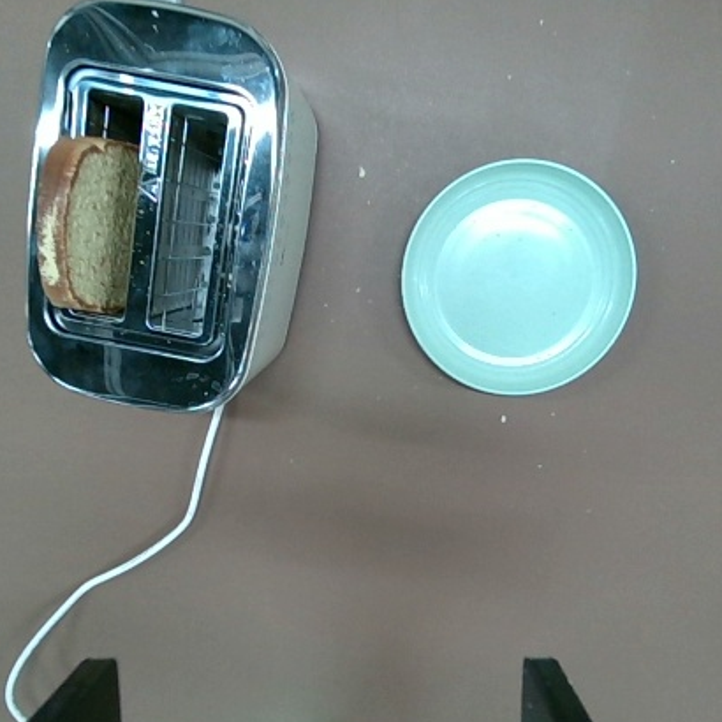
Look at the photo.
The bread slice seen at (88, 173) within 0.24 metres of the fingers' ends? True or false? false
